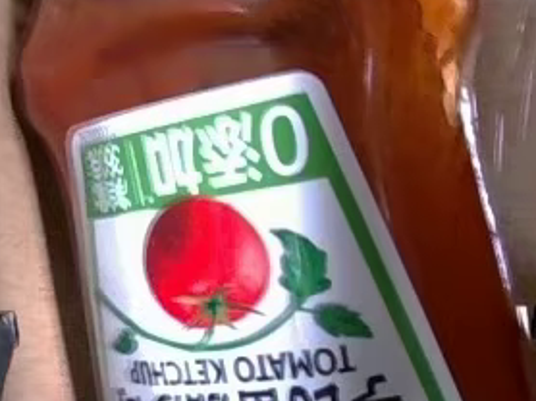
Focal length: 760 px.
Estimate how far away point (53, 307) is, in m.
0.113
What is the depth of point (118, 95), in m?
0.097
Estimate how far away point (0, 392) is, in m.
0.089
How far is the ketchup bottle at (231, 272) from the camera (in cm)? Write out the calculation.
True span ≈ 5.3 cm
Opposite edges: (83, 297), (488, 231)
Span in pixels = √((488 - 83)² + (297 - 231)²) = 410 px
Depth = focal length × true span / span in pixels = 760 × 5.3 / 410 = 9.8 cm
